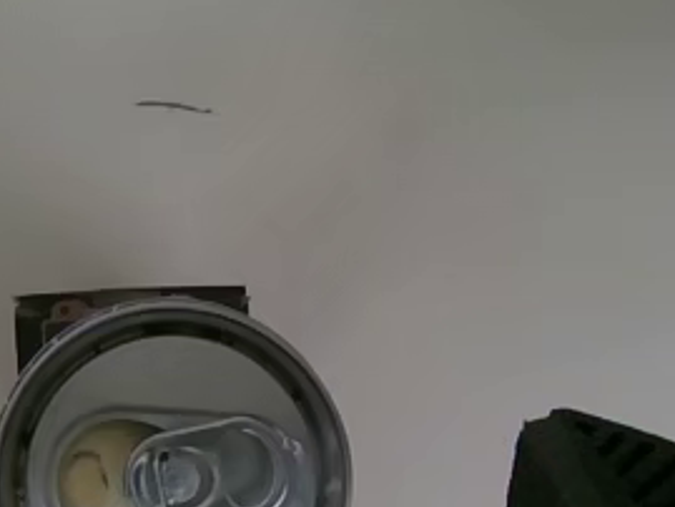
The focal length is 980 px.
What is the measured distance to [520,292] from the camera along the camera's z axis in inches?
12.70

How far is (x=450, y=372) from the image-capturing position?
0.314 m

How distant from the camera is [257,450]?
14.7 centimetres

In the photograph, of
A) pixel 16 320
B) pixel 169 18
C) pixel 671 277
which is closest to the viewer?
pixel 16 320

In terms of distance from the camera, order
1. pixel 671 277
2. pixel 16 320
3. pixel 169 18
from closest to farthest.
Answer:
pixel 16 320 → pixel 169 18 → pixel 671 277

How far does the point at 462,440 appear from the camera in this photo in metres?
0.312

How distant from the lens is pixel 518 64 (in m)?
0.332

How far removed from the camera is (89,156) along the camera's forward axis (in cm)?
29.6

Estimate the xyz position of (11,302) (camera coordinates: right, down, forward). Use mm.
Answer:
(-98, 14, 285)

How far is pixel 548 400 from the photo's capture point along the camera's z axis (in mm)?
320

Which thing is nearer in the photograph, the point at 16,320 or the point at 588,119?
the point at 16,320

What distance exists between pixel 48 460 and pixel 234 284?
162 millimetres

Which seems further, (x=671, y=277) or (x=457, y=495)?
(x=671, y=277)

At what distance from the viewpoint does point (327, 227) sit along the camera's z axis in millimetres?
311

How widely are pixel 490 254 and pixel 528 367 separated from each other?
0.038 m

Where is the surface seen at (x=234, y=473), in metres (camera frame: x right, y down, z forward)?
(-0.016, 0.033, 0.146)

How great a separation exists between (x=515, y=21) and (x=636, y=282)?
9.3cm

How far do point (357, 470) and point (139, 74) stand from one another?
0.140 meters

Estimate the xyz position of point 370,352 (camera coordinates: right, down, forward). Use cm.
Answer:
(1.0, 3.1, 30.9)

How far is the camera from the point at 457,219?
12.63 inches

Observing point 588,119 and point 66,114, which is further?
point 588,119

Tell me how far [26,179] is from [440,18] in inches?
5.55

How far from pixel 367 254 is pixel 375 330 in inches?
0.93
